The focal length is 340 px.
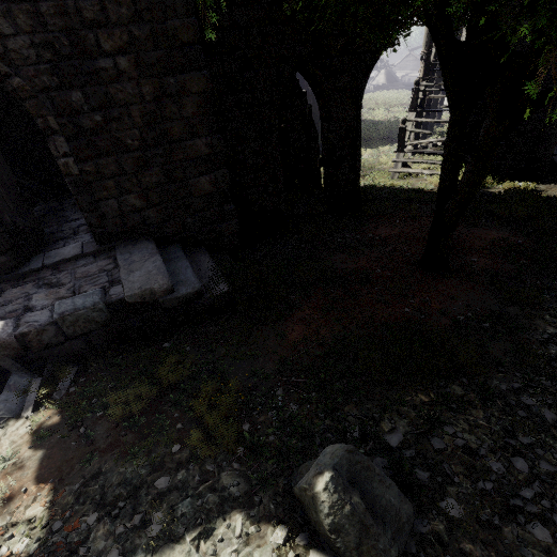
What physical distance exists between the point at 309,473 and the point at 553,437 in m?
3.02

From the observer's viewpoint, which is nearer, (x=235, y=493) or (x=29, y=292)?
(x=235, y=493)

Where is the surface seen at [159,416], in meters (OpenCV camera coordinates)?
(-1.68, 1.95, 4.84)

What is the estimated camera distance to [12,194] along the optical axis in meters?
7.65

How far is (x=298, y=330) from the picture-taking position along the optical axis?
6216mm

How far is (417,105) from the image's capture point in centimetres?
1549

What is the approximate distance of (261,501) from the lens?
3.66 m

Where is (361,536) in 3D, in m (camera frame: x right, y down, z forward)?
(0.70, 2.16, 2.83)

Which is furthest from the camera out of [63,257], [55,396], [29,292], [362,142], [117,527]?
[362,142]

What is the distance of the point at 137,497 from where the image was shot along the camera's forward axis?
3918mm

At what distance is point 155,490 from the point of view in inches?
156

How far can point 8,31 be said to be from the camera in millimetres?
5686

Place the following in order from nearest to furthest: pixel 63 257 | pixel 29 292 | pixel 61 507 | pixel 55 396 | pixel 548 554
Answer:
pixel 548 554 → pixel 61 507 → pixel 55 396 → pixel 29 292 → pixel 63 257

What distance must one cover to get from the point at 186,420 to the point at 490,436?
12.7 feet

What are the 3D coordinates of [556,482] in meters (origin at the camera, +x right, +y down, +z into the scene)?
(2.89, 2.13, 3.49)

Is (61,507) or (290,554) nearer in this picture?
(290,554)

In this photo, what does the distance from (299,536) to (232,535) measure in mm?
690

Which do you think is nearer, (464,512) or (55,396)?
(464,512)

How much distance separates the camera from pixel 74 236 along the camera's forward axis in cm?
872

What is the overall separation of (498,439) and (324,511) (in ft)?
8.10

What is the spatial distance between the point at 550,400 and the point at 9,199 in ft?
33.8

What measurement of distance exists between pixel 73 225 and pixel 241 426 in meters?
7.79

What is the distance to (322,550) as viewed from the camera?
3209 millimetres
